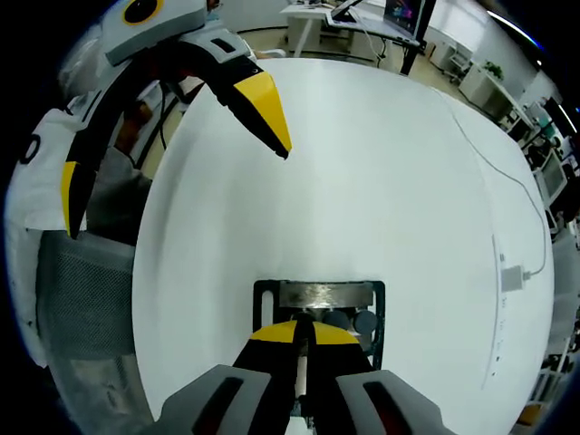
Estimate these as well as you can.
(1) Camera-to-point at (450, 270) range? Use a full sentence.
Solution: The range from the camera to the point at (450, 270) is 19.6 centimeters.
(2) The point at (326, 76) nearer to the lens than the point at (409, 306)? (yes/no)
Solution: no
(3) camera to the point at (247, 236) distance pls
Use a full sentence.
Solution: In this image, the depth of the point at (247, 236) is roughly 20.4 centimeters.
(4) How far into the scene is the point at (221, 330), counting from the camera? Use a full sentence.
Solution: Measured from the camera, the point at (221, 330) is 17.4 centimeters away.
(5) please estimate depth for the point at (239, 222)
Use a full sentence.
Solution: The camera sees the point at (239, 222) at a depth of 20.8 centimeters.
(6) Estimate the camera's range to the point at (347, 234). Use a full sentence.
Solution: From the look of it, the point at (347, 234) is 20.7 centimeters from the camera.
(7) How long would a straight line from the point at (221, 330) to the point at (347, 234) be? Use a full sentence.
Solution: The straight-line distance between the point at (221, 330) and the point at (347, 234) is 17.3 centimeters.
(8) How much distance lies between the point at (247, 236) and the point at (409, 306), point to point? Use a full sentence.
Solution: The actual distance between the point at (247, 236) and the point at (409, 306) is close to 20.1 centimeters.
